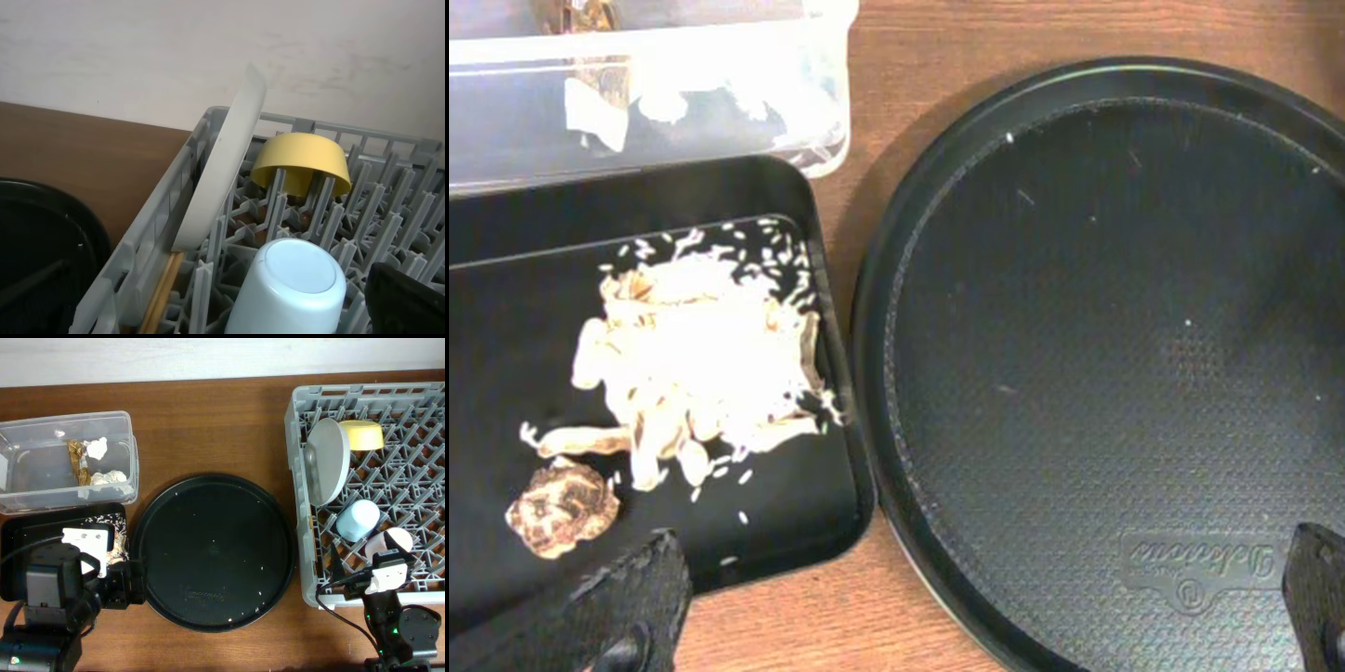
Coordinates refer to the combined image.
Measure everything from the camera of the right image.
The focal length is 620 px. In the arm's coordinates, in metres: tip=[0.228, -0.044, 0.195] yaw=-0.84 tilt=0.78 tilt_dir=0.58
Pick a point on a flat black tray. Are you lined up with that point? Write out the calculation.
Flat black tray: at (495, 285)
Going straight down, the gripper lands at: (926, 547)
Gap right in the image: about -0.210 m
Gap up in the image: about 0.117 m
Image right, in the arm's axes = (cos(yaw), sin(yaw)) = (cos(-0.84), sin(-0.84)) = (0.667, -0.745)
Image up, in the arm's axes = (-sin(yaw), cos(yaw)) = (0.745, 0.667)
Move = gap right * image right + gap up * image up = -0.210 * (0.667, -0.745) + 0.117 * (0.745, 0.667) = (-0.053, 0.234) m
Goal = tip + move = (0.228, -0.044) + (-0.053, 0.234) = (0.175, 0.190) m
Length of the move = sqrt((-0.053)^2 + 0.234^2) = 0.240 m
Lined up (within 0.02 m)? 0.240 >= 0.02, so no
